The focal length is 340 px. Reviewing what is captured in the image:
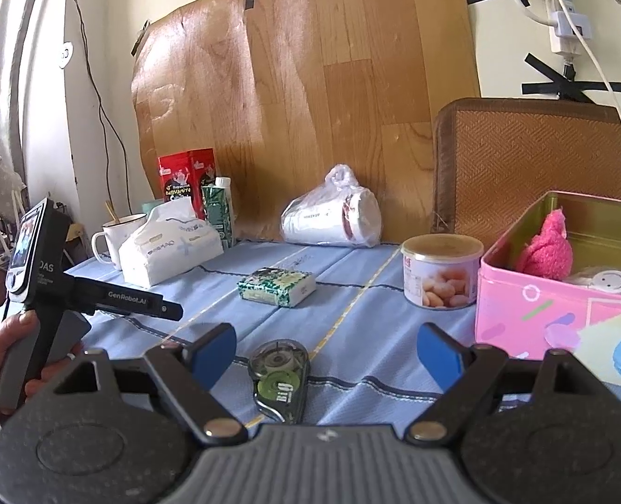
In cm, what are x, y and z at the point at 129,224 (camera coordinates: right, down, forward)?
(-30.8, -4.5, 53.5)

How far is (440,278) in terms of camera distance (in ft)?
0.983

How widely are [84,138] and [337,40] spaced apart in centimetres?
67.0

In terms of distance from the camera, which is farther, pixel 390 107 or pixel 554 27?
pixel 390 107

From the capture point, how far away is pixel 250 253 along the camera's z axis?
0.561 meters

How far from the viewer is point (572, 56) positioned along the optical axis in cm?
35.9

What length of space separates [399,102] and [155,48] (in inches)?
22.59

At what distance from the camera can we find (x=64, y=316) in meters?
0.244

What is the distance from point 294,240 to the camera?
57.5cm

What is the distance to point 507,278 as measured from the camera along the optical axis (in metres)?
0.212

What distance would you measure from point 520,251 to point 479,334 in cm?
12.2

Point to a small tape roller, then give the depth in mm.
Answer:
(279, 378), 235 mm

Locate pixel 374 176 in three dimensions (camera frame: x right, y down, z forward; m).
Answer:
(0.109, -0.130, 0.584)

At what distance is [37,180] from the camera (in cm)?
81.6

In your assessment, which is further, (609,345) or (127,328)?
(127,328)

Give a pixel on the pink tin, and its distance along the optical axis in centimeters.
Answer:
(562,315), 18.3 centimeters

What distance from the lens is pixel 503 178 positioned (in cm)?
45.4

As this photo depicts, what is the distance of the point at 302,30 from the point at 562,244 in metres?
0.538

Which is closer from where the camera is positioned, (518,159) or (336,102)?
(518,159)
